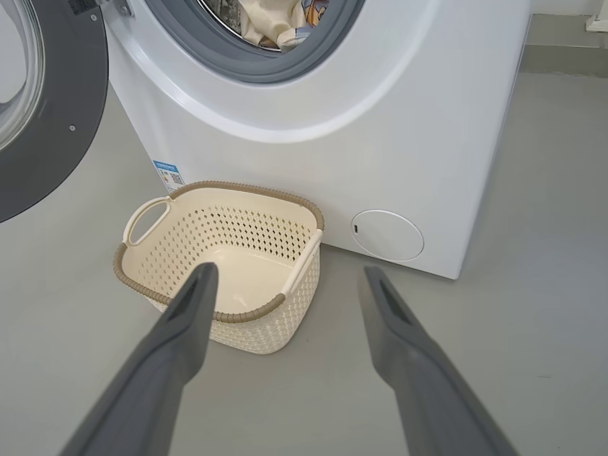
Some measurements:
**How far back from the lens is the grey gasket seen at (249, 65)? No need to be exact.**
Approximately 17 inches

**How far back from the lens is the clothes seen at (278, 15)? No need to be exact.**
Approximately 17 inches

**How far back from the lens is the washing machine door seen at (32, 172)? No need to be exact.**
Approximately 16 inches

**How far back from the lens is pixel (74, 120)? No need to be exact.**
Approximately 17 inches

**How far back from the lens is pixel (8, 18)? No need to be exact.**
Approximately 13 inches

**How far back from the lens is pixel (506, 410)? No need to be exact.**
Approximately 16 inches

